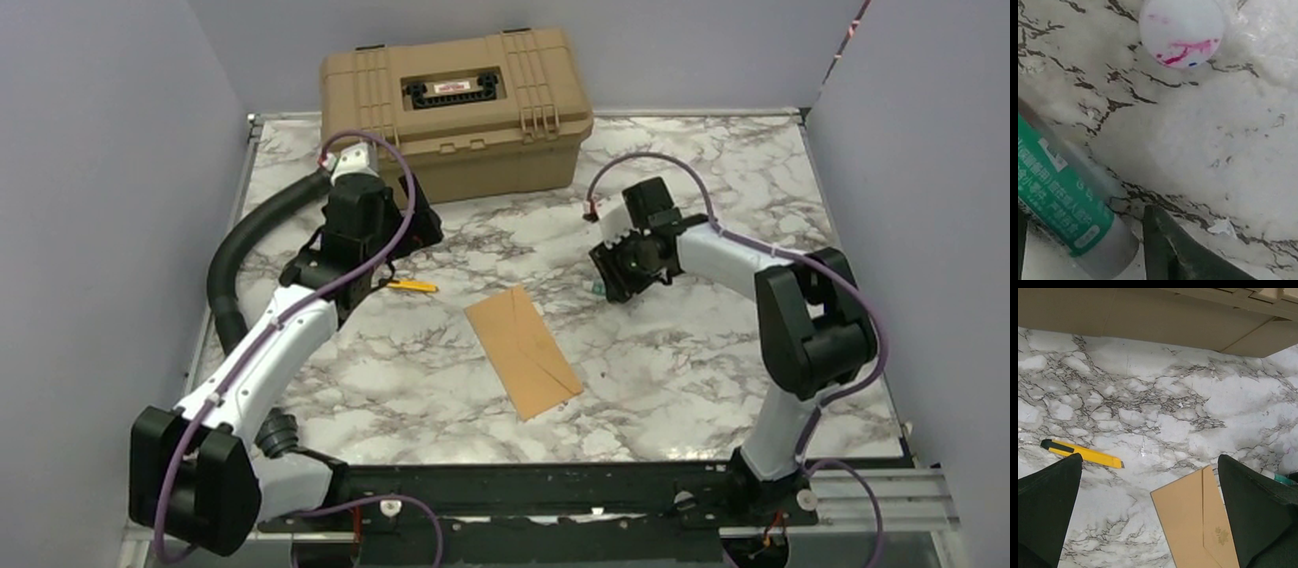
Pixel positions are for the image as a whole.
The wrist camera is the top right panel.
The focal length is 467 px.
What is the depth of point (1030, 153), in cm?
13.2
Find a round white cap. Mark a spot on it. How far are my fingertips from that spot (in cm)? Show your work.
Where the fingertips would meet: pixel (1082, 215), depth ~ 14.9 cm
Round white cap: pixel (1182, 25), depth ~ 10.9 cm
Forward = object depth - fingertip depth = 10.9 - 14.9 = -4.0 cm
Right of the fingertips ~ 2.5 cm
Down from the fingertips ~ -5.0 cm
Total distance = sqrt(forward**2 + right**2 + down**2) = sqrt((-4.0)**2 + 2.5**2 + (-5.0)**2) = 6.9 cm
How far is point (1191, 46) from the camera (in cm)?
11.1
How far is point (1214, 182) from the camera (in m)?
0.15
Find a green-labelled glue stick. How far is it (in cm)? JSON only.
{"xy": [1044, 180], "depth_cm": 13.4}
